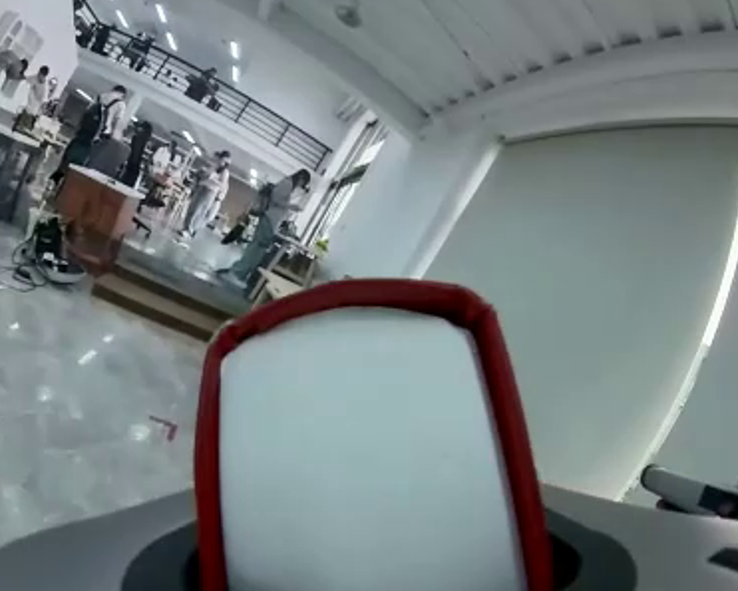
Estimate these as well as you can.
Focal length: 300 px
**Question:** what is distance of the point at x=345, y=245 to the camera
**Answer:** 355.8 centimetres.

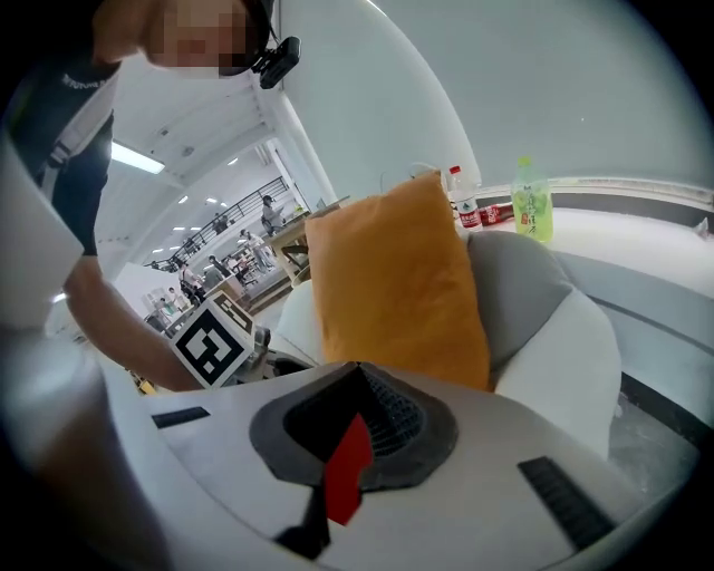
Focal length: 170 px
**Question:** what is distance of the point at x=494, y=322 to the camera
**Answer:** 28.7 centimetres.

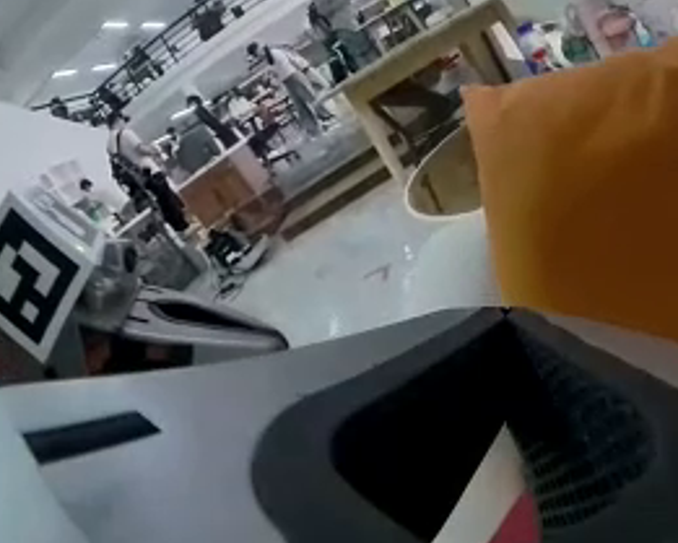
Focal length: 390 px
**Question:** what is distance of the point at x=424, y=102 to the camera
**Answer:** 160.9 centimetres.

